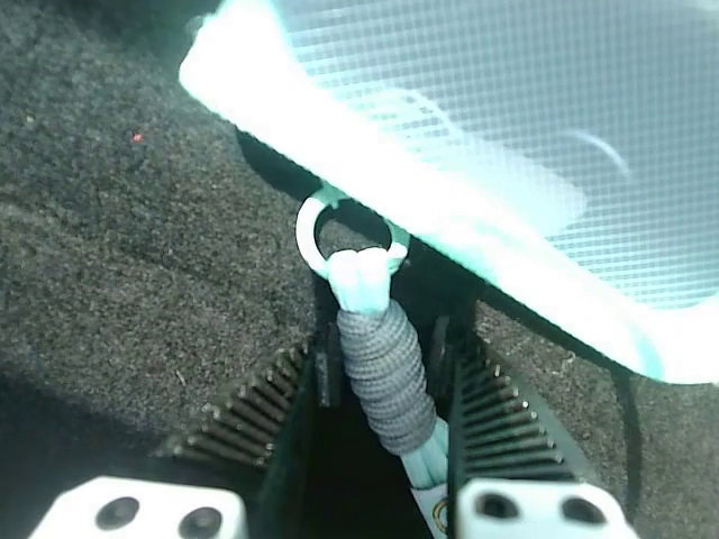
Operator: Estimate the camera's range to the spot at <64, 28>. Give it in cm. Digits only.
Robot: 11.0
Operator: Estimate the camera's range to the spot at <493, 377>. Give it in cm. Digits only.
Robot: 10.1
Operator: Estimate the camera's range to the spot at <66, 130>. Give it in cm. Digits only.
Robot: 11.6
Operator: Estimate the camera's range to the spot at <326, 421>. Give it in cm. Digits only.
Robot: 13.7
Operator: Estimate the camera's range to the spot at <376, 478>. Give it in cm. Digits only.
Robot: 14.3
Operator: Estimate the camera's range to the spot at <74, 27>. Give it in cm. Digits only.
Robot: 11.0
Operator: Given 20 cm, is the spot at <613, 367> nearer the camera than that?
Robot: Yes
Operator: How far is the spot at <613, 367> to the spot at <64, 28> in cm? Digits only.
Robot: 14.9
